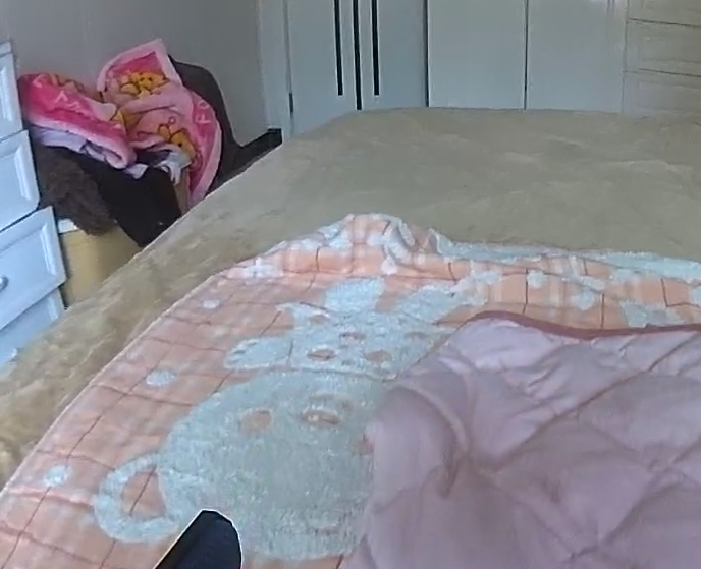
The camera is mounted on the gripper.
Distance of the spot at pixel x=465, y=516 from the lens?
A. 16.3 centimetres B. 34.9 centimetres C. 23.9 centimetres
C
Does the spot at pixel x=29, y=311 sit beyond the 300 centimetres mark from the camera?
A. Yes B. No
B
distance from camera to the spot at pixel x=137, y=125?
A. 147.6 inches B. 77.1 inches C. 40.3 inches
B
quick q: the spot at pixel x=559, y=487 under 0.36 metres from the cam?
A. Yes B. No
A
